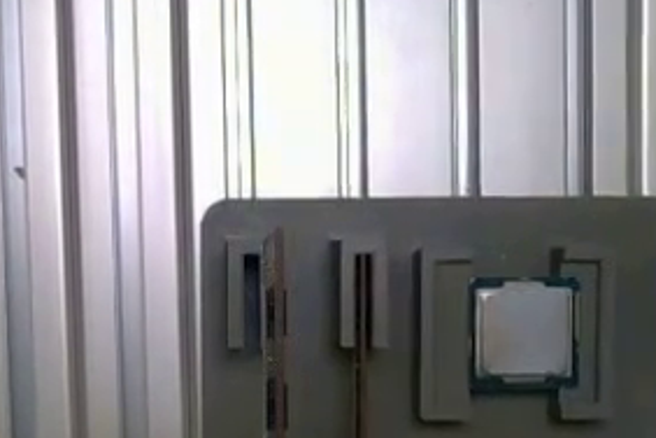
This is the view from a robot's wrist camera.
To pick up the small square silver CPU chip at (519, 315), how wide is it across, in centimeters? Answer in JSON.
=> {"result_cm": 3.3}
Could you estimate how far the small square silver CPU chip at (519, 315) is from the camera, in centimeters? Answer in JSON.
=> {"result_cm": 30.2}
